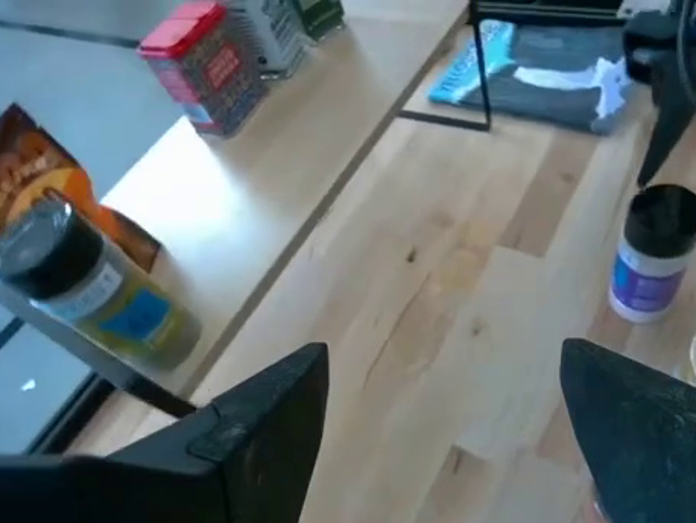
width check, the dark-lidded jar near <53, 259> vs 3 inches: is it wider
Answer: no
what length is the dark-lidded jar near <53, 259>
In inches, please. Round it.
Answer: 4
